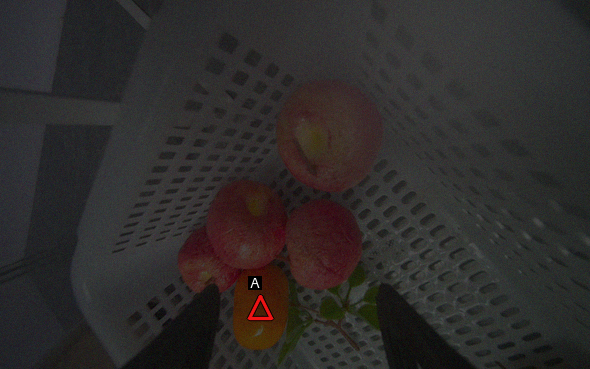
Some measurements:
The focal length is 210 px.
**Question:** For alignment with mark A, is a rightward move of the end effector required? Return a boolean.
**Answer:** false

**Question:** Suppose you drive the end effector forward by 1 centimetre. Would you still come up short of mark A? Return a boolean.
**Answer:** true

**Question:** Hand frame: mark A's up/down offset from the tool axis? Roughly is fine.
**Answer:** down by 6 centimetres

